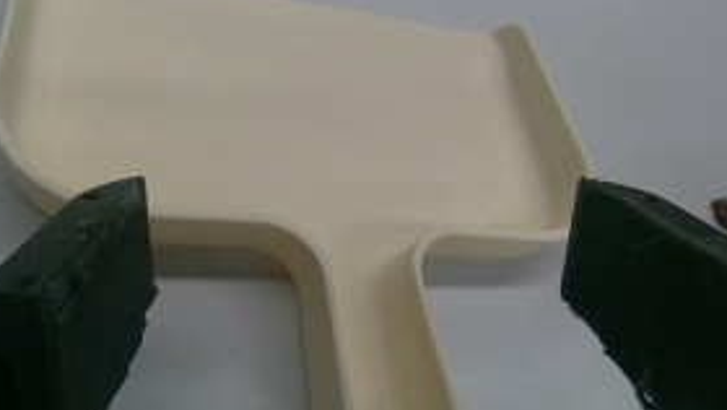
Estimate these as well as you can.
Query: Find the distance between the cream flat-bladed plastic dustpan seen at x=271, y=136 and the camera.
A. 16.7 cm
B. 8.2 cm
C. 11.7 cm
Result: A.
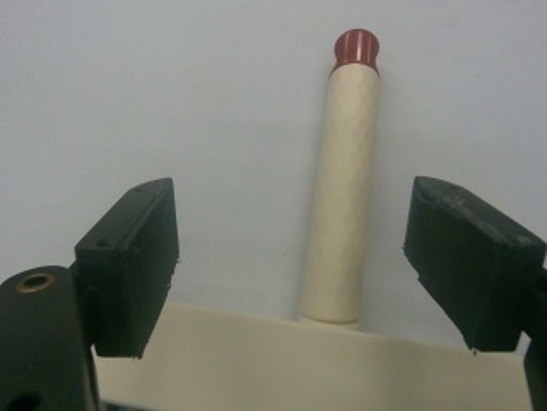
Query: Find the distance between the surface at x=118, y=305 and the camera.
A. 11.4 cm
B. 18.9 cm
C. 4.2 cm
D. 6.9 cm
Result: D.
